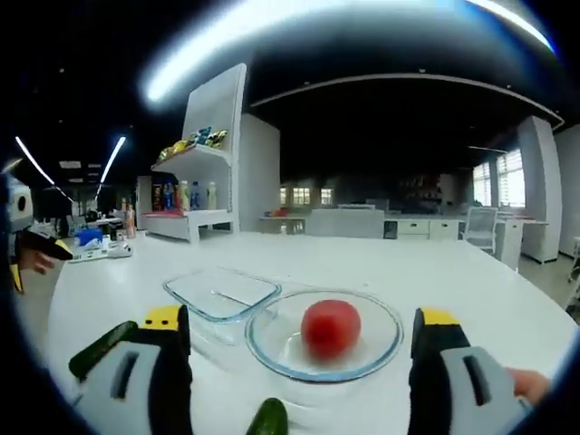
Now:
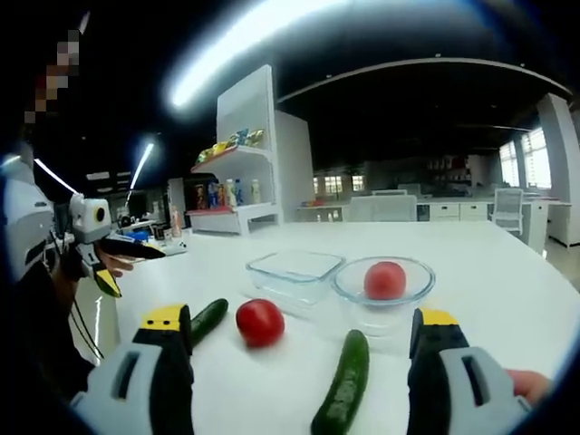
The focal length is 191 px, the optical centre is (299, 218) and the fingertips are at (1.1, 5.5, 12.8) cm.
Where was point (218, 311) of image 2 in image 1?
[124, 337]
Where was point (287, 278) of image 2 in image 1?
[201, 312]
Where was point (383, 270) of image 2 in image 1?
[329, 314]
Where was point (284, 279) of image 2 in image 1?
[197, 312]
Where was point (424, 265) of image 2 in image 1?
[388, 309]
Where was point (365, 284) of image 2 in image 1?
[303, 328]
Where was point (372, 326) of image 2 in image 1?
[300, 392]
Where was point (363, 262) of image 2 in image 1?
[305, 295]
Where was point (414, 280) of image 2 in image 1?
[371, 332]
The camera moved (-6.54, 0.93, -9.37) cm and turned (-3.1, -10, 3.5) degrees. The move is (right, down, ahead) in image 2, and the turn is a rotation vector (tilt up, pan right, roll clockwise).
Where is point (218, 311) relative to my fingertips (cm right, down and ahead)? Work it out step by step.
Same point in image 1: (124, 337)
Lens distortion: too large to triangulate
Estimated depth ≈ 27.6 cm
Right of the camera ≈ -13.8 cm
Down from the camera ≈ 15.8 cm
From the fingertips = (right, down, depth) - fingertips = (-13.8, 15.8, 27.6) - (1.1, 5.5, 12.8) = (-14.9, 10.3, 14.8) cm
If I closed now, would that point be between the fingertips? no
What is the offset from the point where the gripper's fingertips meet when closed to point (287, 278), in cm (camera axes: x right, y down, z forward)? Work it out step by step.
Same point in image 1: (201, 312)
Lens distortion: too large to triangulate
Estimated depth ≈ 31.7 cm
Right of the camera ≈ -2.1 cm
Down from the camera ≈ 10.4 cm
From the fingertips = (right, down, depth) - fingertips = (-2.1, 10.4, 31.7) - (1.1, 5.5, 12.8) = (-3.2, 4.9, 18.9) cm
If I closed now, would that point be between the fingertips? no
